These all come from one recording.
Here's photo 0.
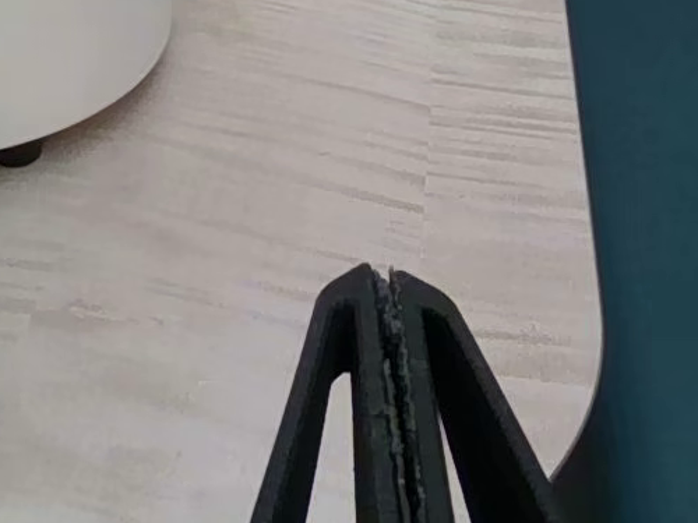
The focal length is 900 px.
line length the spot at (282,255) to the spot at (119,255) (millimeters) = 59
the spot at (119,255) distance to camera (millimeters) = 320
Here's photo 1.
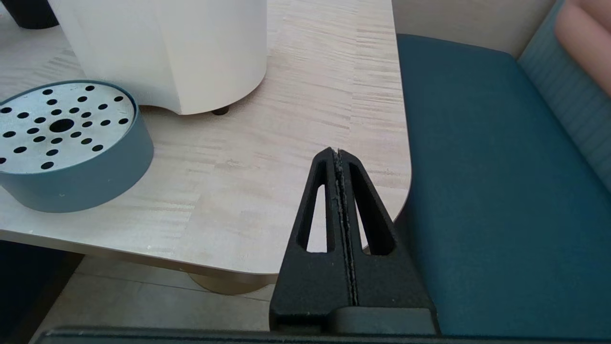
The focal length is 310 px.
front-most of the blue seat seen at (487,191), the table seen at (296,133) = table
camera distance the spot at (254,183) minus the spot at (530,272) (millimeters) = -266
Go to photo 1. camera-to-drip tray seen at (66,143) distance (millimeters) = 245
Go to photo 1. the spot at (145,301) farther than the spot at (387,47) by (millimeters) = 432
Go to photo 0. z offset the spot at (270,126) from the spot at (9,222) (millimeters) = 56
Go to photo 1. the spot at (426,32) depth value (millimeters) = 1206
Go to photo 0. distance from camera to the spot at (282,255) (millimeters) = 327
